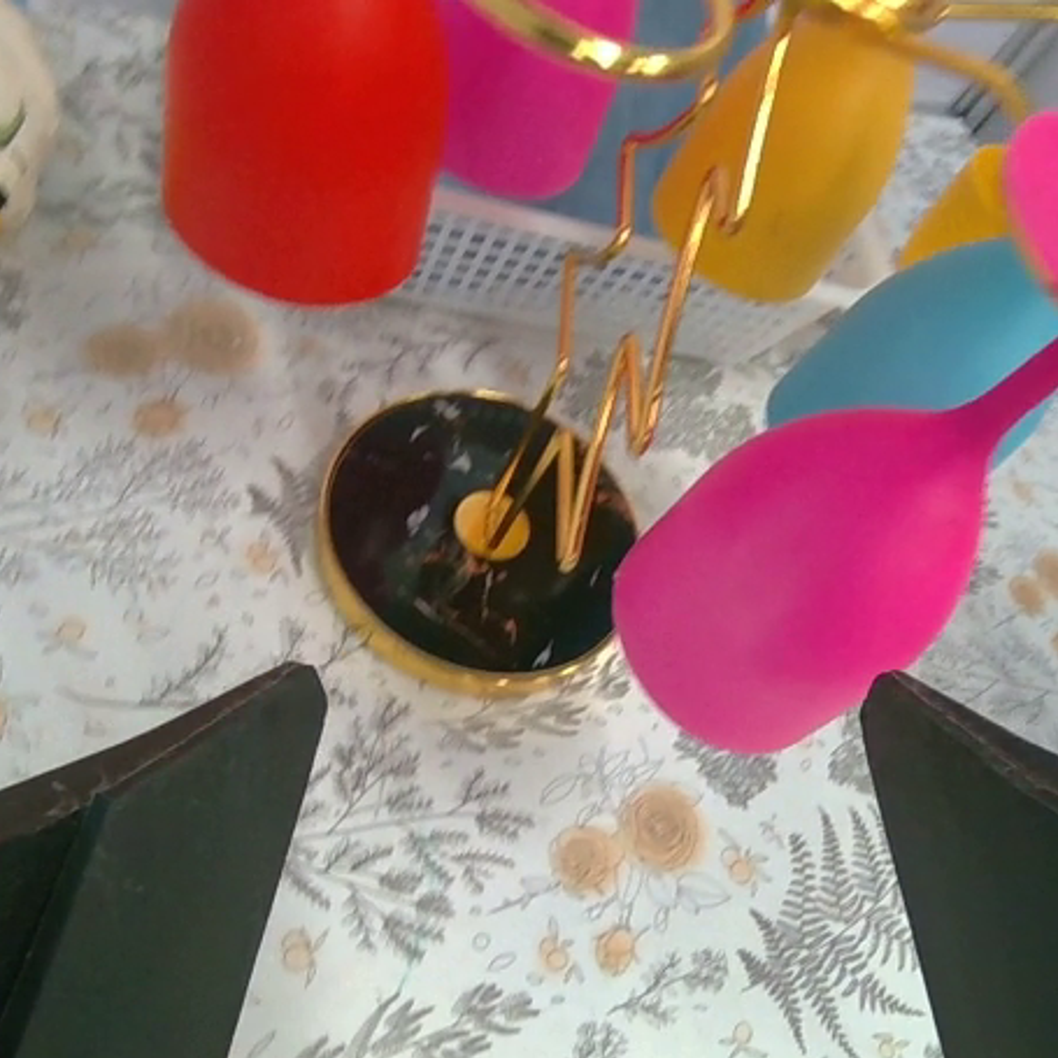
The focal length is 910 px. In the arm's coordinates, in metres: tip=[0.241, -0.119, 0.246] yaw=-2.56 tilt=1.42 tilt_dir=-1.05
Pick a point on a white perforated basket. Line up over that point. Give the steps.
White perforated basket: at (491, 254)
Spot straight below the gripper: (346, 917)
Offset right in the image ≈ 0.016 m
Offset up in the image ≈ 0.290 m
Image right, in the arm's axes = (cos(yaw), sin(yaw)) = (cos(-2.56), sin(-2.56)) = (-0.836, -0.549)
Image up, in the arm's axes = (-sin(yaw), cos(yaw)) = (0.549, -0.836)
Move = offset right × image right + offset up × image up = 0.016 × (-0.836, -0.549) + 0.290 × (0.549, -0.836) = (0.146, -0.251) m
Target = tip + move = (0.241, -0.119) + (0.146, -0.251) = (0.387, -0.370) m
Distance to move = √(0.146² + (-0.251)²) = 0.290 m
Lined up to begin with (within 0.02 m)? 0.290 ≥ 0.02, so no
